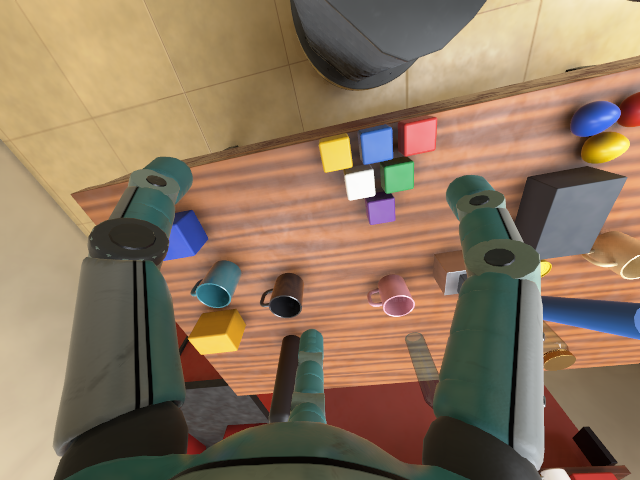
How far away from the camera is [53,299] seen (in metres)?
1.409

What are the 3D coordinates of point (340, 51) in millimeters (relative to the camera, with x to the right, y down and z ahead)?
(51, -470, 569)

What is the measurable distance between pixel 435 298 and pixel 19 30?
210.6 centimetres

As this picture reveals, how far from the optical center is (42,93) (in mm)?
1174

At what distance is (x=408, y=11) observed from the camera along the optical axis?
312 mm

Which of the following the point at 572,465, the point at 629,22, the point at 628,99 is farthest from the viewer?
the point at 572,465

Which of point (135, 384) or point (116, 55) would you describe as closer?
point (135, 384)

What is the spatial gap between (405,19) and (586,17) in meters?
1.388

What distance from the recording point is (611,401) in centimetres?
211.3

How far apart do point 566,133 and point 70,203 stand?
238.6 cm

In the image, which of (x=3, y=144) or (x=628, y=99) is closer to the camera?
(x=628, y=99)

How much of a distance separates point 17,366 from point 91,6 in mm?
1821

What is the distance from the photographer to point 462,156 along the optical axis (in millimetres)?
490

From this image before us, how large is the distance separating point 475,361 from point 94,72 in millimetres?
1783

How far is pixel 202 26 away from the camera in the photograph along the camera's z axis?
1023 mm

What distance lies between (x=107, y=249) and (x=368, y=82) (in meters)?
1.096

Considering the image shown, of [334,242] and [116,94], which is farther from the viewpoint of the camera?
[116,94]

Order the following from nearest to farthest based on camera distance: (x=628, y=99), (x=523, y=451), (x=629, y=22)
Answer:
1. (x=523, y=451)
2. (x=628, y=99)
3. (x=629, y=22)

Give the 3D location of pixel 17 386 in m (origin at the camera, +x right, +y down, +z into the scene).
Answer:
(-1.604, 0.777, 1.210)

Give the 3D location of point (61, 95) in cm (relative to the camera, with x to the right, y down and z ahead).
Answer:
(-133.4, -74.6, 117.7)

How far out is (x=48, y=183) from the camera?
4.704ft

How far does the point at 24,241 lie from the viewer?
4.347ft

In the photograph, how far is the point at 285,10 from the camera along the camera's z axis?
99.0 centimetres
